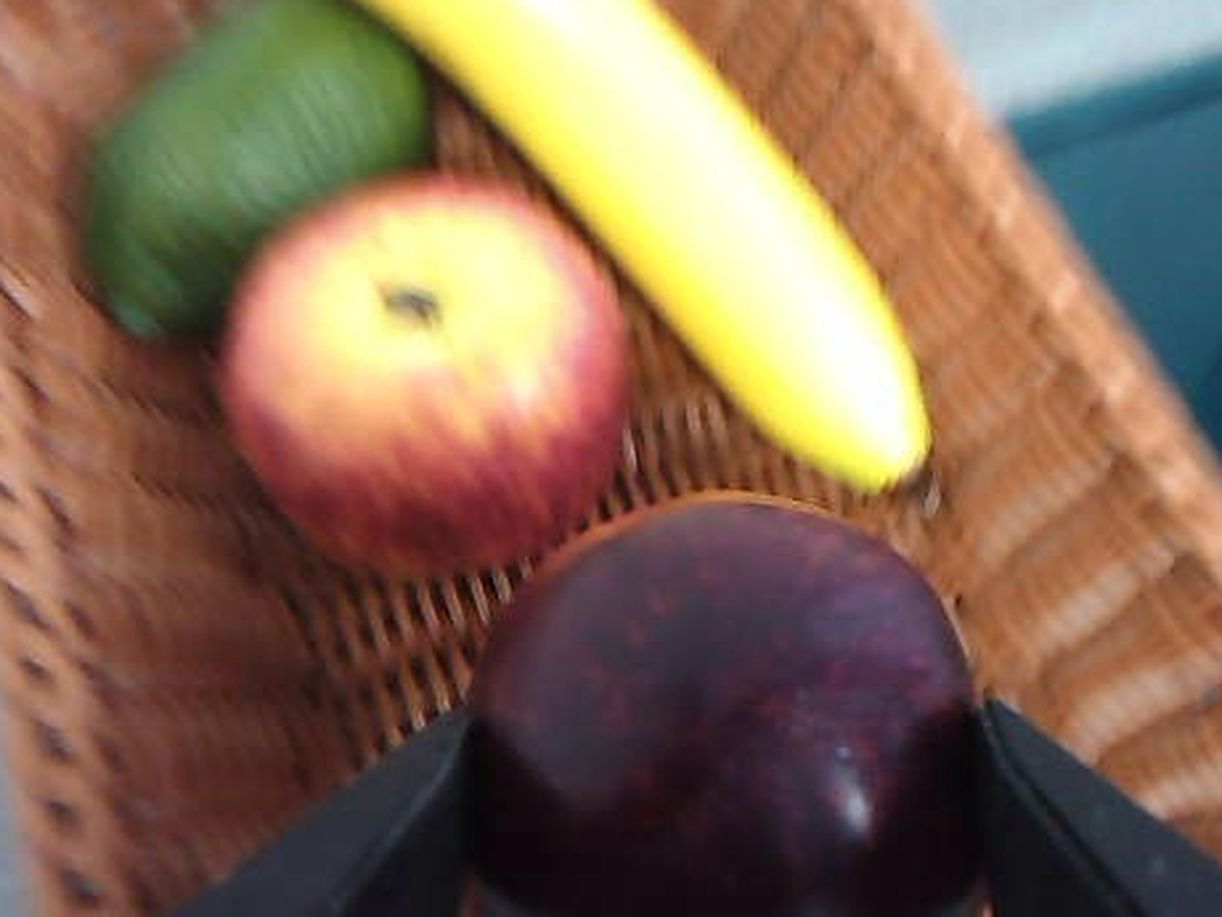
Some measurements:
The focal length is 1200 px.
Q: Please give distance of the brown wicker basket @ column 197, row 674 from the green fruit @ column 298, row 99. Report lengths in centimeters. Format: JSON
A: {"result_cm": 10.8}
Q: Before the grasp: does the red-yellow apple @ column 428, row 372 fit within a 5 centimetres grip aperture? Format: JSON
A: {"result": false}
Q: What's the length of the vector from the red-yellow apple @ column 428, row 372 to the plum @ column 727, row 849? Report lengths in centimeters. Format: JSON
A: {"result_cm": 11.1}
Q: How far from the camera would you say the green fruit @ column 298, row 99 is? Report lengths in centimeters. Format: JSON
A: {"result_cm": 23.0}
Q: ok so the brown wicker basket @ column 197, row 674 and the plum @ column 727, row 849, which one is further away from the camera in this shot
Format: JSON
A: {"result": "brown wicker basket"}
